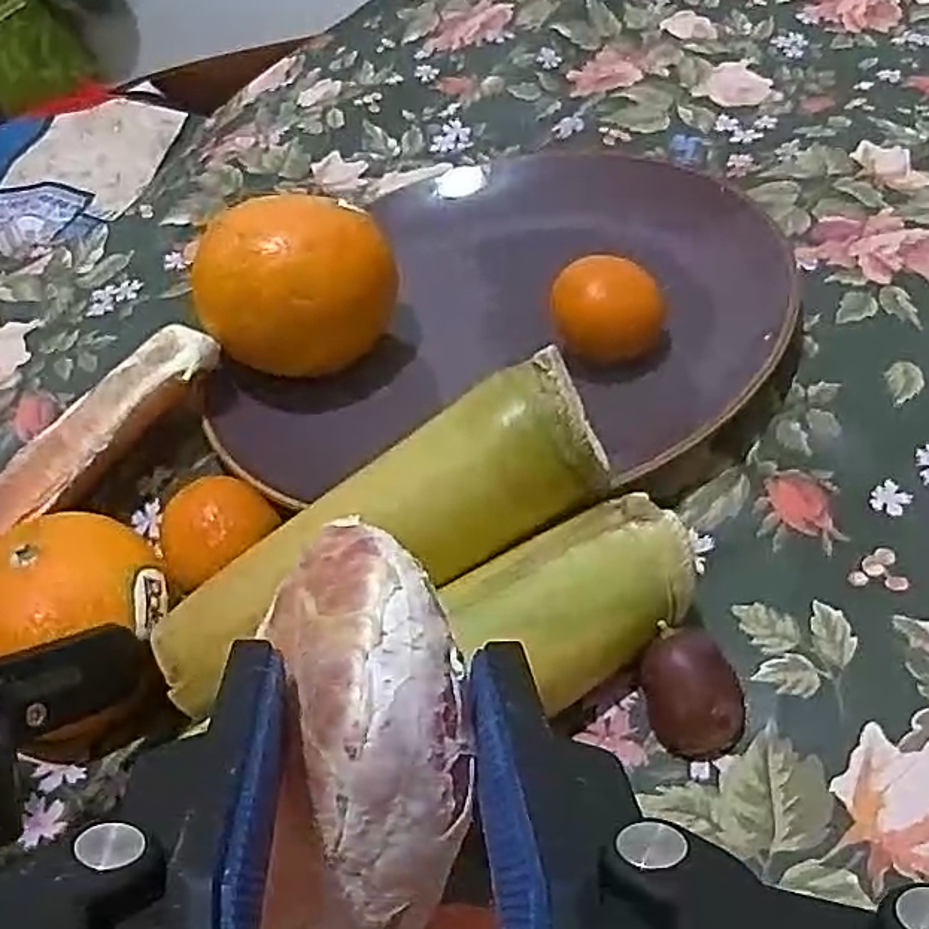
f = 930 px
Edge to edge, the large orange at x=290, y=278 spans 0.066 meters.
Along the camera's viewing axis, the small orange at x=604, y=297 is 0.257 meters out.
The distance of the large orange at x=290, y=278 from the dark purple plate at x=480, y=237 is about 0.100 meters.
